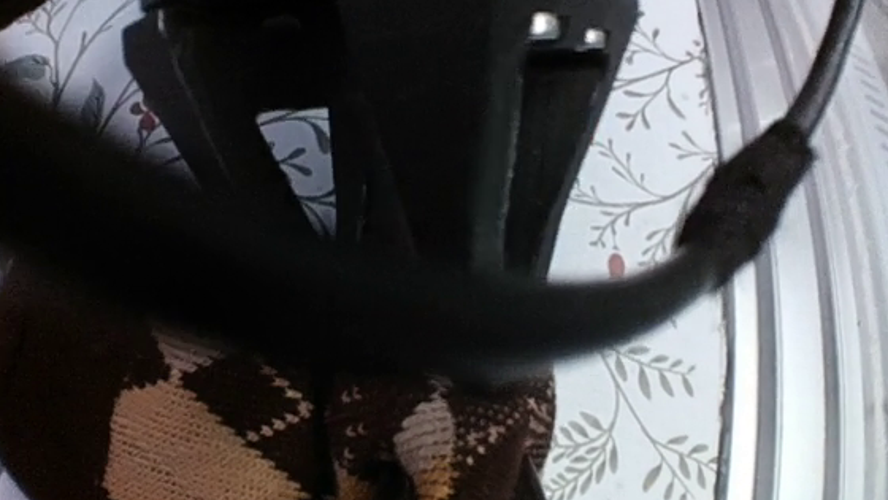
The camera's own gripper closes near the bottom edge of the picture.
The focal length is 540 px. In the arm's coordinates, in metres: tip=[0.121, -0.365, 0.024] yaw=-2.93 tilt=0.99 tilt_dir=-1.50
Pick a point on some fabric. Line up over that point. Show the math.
Fabric: at (179, 456)
Going straight down, the gripper lands at: (459, 475)
Error right in the image ~ -0.056 m
Error up in the image ~ -0.001 m
Image right, in the arm's axes = (cos(yaw), sin(yaw)) = (cos(-2.93), sin(-2.93)) = (-0.978, -0.210)
Image up, in the arm's axes = (-sin(yaw), cos(yaw)) = (0.210, -0.978)
Move = error right * image right + error up * image up = -0.056 * (-0.978, -0.210) + (-0.001) * (0.210, -0.978) = (0.055, 0.013) m
Goal = tip + move = (0.121, -0.365) + (0.055, 0.013) = (0.176, -0.352) m
Distance to move = sqrt(0.055**2 + 0.013**2) = 0.057 m
Lined up to begin with (within 0.02 m)? 0.057 >= 0.02, so no
